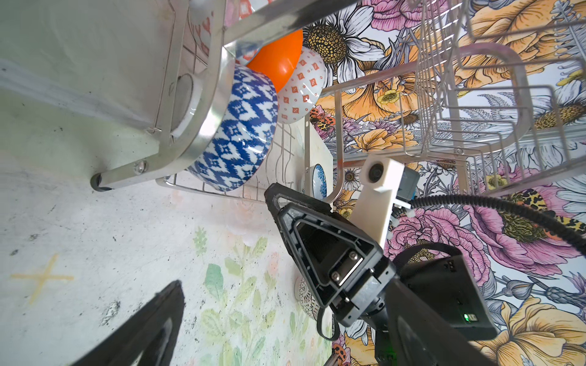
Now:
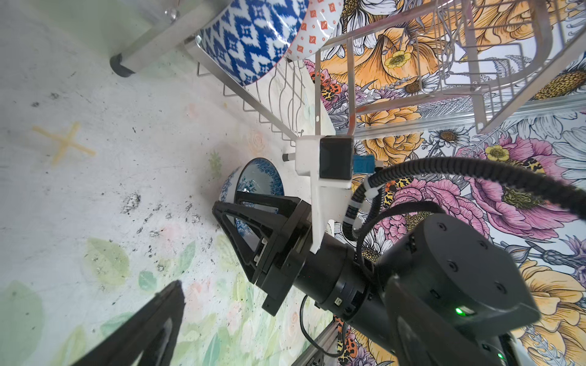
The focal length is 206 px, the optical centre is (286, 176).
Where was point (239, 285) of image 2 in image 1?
[226, 354]
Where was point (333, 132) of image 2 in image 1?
[330, 157]
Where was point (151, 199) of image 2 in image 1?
[132, 301]
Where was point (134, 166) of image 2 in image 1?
[114, 274]
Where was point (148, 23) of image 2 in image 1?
[130, 129]
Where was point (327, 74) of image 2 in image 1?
[321, 109]
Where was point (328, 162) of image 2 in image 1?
moved
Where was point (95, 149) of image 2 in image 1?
[73, 273]
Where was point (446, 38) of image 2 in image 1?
[436, 79]
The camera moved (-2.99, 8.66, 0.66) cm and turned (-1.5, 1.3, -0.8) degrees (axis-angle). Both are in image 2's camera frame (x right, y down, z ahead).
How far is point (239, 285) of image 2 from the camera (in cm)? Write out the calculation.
In image 1: (226, 354)
Lens distortion: small, but non-square pixels can throw off triangulation
Depth ≈ 29.7 cm
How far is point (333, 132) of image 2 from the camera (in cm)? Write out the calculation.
In image 1: (330, 157)
Lens distortion: small
Corrected for the turn = (330, 157) rotated by (1.5, -1.3, 0.8) degrees = (326, 152)
Shift in y = 152 − 132 = 20 px
Pixels from centre = 152 − 176 = -24 px
Depth = (focal length × move down − pixels from centre × move ahead) ÷ shift = (206 × 8.66 − (-24) × 0.66) ÷ 20 = (1783.96 − (-15.84)) ÷ 20 = 1799.8 ÷ 20 = 90.0 cm
